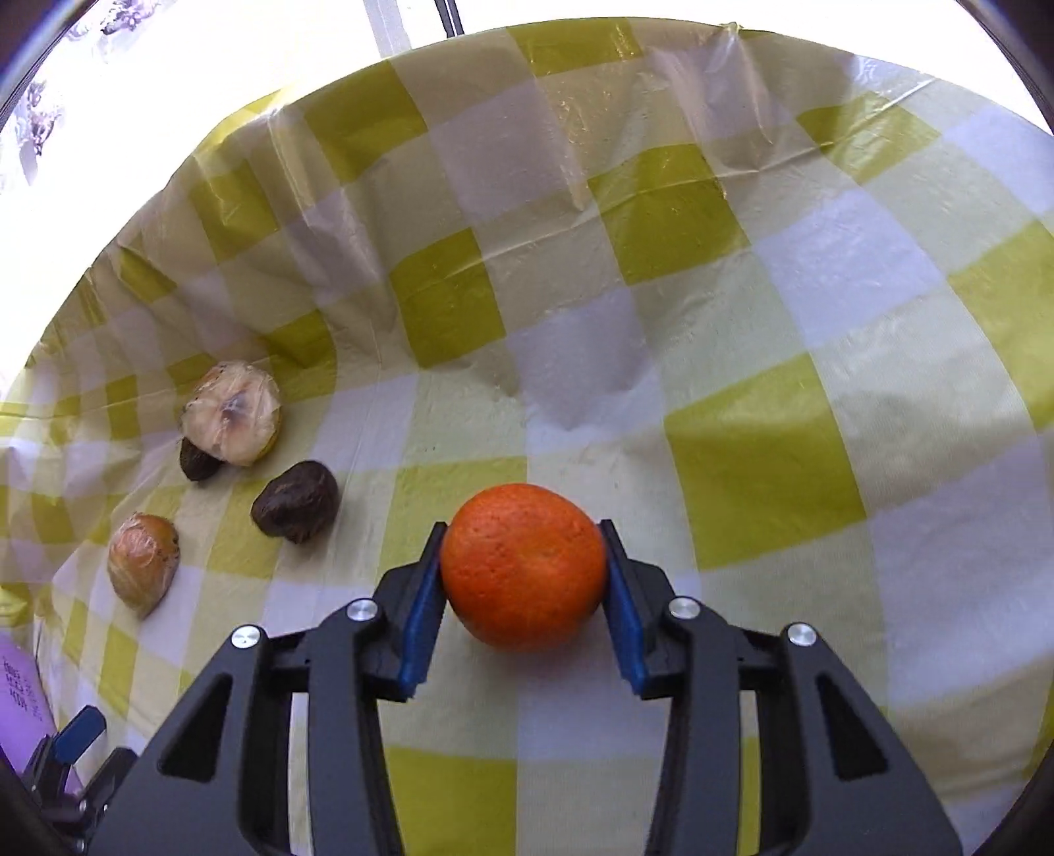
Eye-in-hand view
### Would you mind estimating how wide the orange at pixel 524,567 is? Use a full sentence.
Side to side, the width of the orange at pixel 524,567 is about 42 millimetres.

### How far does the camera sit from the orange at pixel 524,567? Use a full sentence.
The orange at pixel 524,567 sits 91 millimetres from the camera.

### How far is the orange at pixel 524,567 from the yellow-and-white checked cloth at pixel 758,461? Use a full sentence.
distance from the orange at pixel 524,567 to the yellow-and-white checked cloth at pixel 758,461 is roughly 78 millimetres

